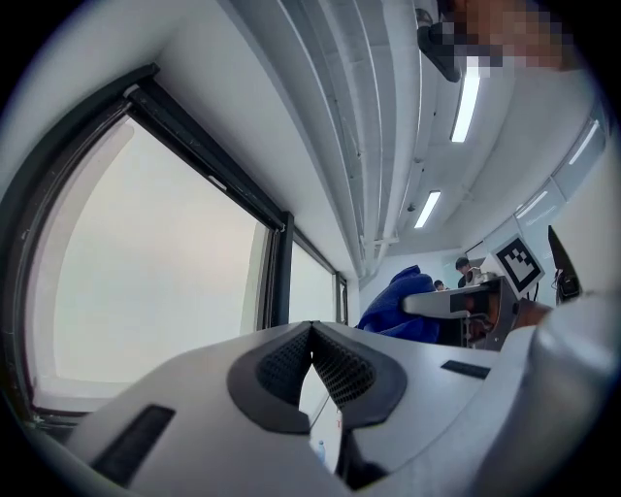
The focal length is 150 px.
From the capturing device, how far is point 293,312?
1.019 metres

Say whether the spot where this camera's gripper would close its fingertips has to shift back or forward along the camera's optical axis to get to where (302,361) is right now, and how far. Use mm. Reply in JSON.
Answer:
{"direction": "back", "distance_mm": 21}

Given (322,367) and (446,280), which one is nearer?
(322,367)

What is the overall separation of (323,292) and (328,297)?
23.9cm

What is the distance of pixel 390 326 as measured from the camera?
146 mm

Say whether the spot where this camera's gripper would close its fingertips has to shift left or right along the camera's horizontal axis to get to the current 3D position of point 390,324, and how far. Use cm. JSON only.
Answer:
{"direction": "right", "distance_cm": 8.2}

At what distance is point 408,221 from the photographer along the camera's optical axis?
3489mm

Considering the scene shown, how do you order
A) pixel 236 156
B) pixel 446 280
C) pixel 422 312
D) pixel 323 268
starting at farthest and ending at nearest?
pixel 446 280, pixel 323 268, pixel 236 156, pixel 422 312

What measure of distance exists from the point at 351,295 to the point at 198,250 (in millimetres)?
3103

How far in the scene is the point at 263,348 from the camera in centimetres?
6.5

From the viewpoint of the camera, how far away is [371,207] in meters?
1.120

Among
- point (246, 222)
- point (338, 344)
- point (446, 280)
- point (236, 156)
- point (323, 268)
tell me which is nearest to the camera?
point (338, 344)

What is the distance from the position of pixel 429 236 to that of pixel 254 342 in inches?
208.41

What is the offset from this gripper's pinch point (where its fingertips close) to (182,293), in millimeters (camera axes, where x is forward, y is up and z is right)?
(259, -89, -419)

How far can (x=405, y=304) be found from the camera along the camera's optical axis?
151 millimetres

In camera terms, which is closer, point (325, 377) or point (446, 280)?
point (325, 377)

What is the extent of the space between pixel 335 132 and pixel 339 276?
7.121 feet

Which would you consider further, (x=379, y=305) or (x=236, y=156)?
(x=236, y=156)

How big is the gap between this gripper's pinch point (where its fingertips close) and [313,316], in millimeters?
1412

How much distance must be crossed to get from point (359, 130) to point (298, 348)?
0.806m

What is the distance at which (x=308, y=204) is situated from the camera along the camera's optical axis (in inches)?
32.09

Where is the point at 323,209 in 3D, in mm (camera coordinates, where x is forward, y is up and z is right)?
(853, 238, 71)

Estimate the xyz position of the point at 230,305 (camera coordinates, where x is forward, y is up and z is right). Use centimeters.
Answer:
(54.0, -23.3, -33.6)

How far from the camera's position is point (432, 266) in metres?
3.504

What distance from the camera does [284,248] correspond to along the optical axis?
2.570ft

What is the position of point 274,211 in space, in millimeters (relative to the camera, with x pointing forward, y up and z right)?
(800, 215, -212)

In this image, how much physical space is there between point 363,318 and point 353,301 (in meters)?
3.171
